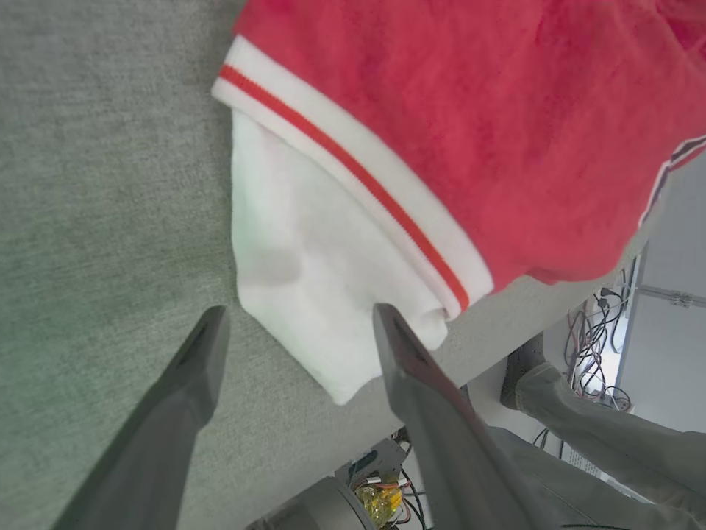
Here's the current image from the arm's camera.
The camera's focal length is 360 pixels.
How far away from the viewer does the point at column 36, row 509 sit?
The point at column 36, row 509 has a depth from the camera of 3.6 in.

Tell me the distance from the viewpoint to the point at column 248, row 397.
Measured from the camera, the point at column 248, row 397 is 4.9 in away.

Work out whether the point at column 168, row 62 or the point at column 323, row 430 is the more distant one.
Between the point at column 168, row 62 and the point at column 323, row 430, the more distant from the lens is the point at column 323, row 430.

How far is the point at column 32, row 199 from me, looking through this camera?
Along the camera's viewing axis, the point at column 32, row 199 is 2.7 in out.

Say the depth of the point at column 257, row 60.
Looking through the camera, the point at column 257, row 60 is about 3.4 in away.

